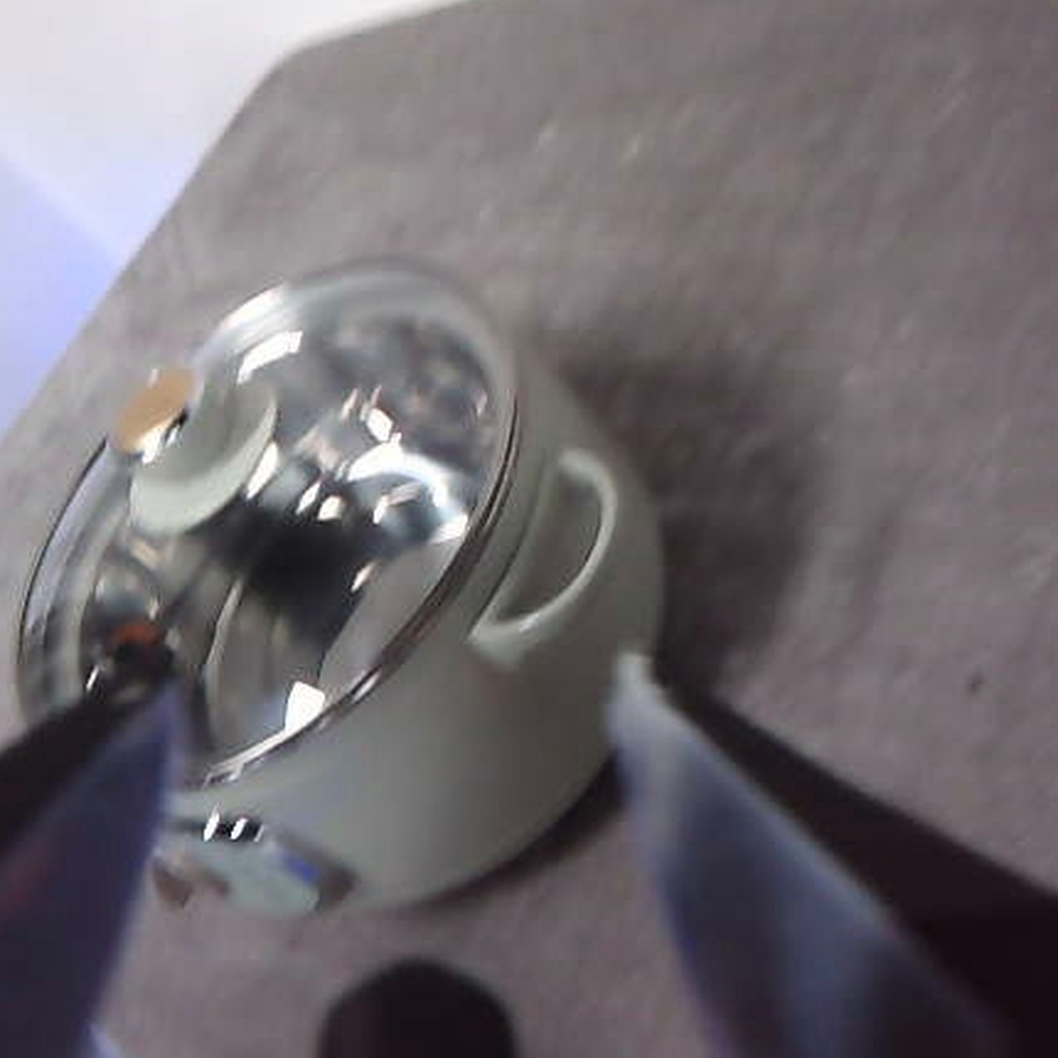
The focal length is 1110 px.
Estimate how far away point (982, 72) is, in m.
0.531
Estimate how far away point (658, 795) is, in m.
0.117
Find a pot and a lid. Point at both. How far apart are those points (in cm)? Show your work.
Pot: pixel (377, 540), depth ≈ 52.4 cm
Lid: pixel (279, 505), depth ≈ 50.9 cm
Offset across the image ≈ 4.8 cm
Depth offset = 52.4 − 50.9 = 1.5 cm
Total distance = √(offset across the image² + depth offset²) = √(4.8² + 1.5²) = 5.0 cm
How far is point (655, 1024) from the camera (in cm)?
36.7
